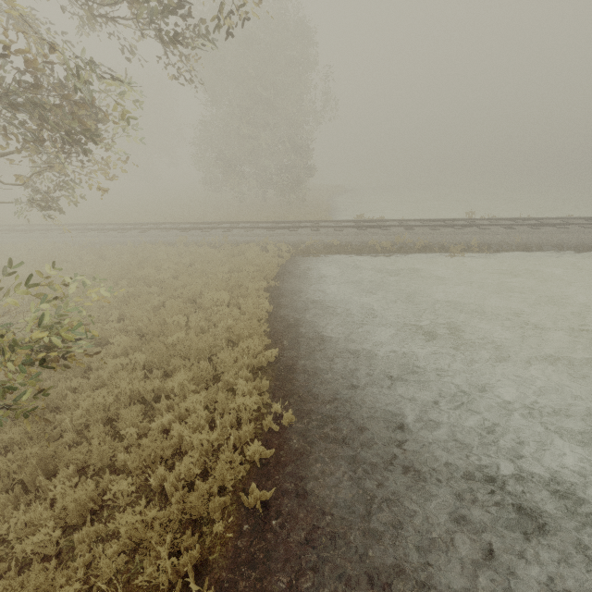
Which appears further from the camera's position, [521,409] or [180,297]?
[180,297]

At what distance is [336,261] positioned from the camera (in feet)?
50.8

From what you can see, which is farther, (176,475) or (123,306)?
(123,306)

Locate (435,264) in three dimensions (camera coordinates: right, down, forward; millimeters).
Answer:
(7187, -1648, 15281)

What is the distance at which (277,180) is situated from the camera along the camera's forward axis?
26.8m

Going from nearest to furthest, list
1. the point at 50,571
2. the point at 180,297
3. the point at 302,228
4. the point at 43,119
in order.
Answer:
the point at 50,571, the point at 43,119, the point at 180,297, the point at 302,228

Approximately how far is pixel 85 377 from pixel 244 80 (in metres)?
21.7

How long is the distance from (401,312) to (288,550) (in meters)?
8.12

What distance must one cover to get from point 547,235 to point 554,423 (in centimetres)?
1428

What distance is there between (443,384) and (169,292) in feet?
31.3

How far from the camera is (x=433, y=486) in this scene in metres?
5.12

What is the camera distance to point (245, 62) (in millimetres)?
21312

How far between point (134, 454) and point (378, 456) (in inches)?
174

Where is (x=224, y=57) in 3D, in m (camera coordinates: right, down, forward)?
(-5.22, -17.34, 21.55)

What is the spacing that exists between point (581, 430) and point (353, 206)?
2632 centimetres

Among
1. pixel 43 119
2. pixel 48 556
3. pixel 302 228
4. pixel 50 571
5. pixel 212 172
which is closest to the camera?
pixel 50 571

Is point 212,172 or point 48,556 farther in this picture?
point 212,172

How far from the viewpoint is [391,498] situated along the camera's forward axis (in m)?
4.94

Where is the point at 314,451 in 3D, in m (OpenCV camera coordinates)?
(0.35, 3.00, 5.70)

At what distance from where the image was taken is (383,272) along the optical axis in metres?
14.2

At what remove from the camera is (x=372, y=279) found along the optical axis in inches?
525
